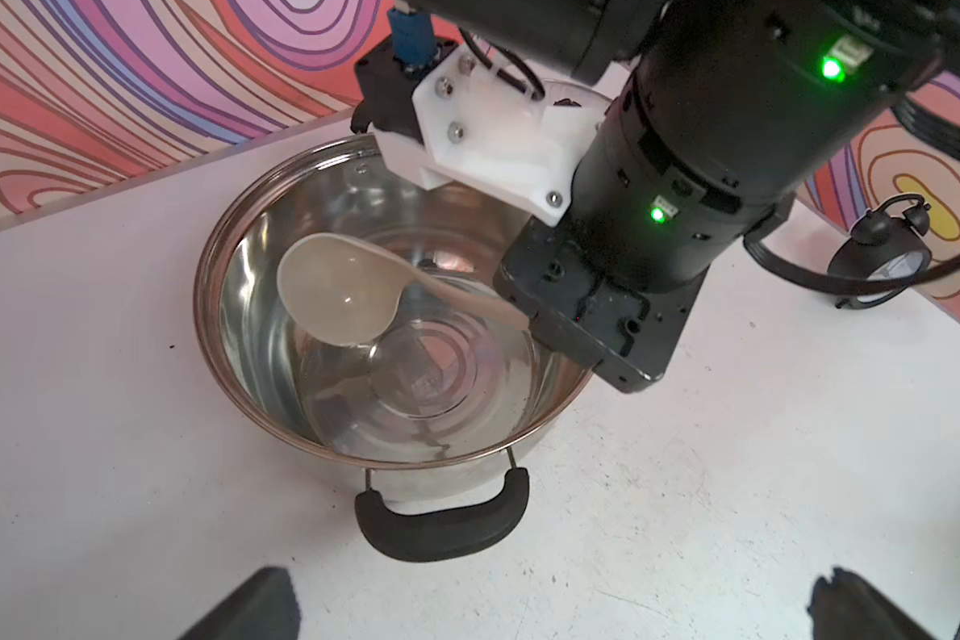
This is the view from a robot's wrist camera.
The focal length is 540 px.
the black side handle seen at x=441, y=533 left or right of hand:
Left
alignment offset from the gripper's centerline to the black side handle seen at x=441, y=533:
Left 54 millimeters / down 121 millimeters
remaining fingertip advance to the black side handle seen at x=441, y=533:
118 millimeters
